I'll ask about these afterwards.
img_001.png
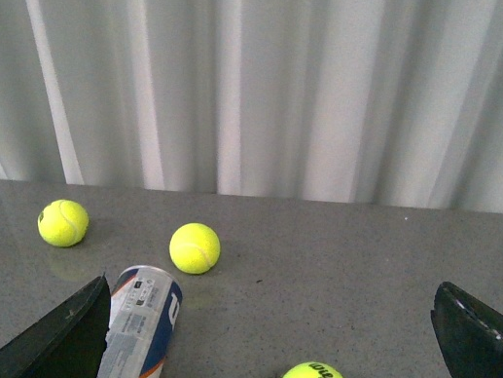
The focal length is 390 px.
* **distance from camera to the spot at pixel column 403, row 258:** 0.571m
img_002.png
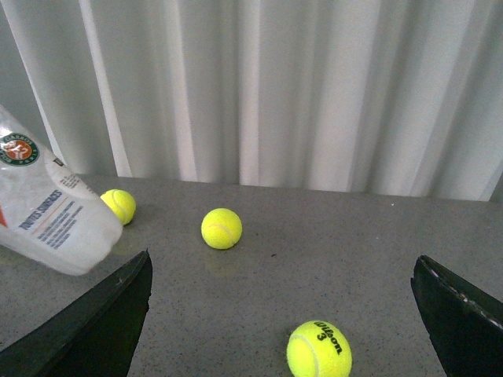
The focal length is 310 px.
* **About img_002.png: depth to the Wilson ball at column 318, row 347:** 0.299m
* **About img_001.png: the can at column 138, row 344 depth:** 0.327m
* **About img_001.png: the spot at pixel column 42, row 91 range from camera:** 0.650m
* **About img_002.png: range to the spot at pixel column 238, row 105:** 0.630m
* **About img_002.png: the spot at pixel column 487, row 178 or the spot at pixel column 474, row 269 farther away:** the spot at pixel column 487, row 178
